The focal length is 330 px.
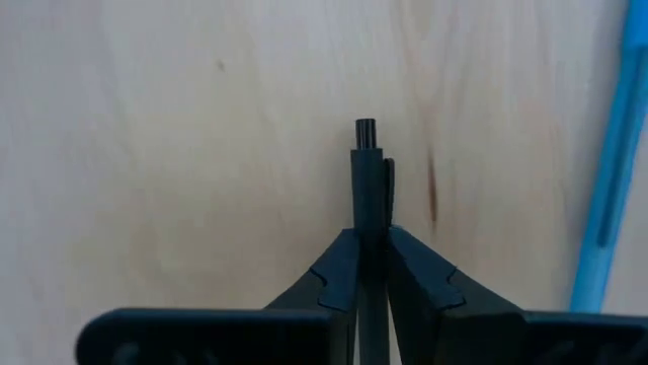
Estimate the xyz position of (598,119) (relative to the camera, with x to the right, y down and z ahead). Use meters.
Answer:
(0.094, -0.023, 0.113)

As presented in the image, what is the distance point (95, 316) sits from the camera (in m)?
0.120

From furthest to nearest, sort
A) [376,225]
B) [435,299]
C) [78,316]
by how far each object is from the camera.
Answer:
[78,316] → [376,225] → [435,299]

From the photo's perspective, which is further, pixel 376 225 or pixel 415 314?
pixel 376 225

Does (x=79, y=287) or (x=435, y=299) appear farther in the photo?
(x=79, y=287)

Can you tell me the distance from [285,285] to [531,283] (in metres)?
0.089

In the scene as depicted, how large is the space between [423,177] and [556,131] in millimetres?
49

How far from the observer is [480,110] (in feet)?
0.371

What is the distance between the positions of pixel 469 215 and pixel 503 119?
0.116 ft

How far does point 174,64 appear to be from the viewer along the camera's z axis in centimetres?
11.2

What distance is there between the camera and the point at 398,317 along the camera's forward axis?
0.083 meters

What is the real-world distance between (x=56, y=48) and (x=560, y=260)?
19.2 centimetres

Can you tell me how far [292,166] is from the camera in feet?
0.377

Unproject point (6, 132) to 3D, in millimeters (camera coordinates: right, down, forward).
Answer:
(-113, -19, 115)

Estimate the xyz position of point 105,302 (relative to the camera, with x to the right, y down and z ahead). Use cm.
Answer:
(-8.2, 4.3, 12.0)

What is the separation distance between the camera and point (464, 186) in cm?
11.5

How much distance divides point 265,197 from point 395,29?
0.073 meters

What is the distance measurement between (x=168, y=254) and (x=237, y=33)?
0.081 metres

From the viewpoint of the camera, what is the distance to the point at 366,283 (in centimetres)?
10.0

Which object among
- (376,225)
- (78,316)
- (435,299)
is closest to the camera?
(435,299)

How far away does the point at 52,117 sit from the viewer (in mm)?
114

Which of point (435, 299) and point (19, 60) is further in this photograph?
point (19, 60)

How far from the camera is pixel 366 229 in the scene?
100 mm
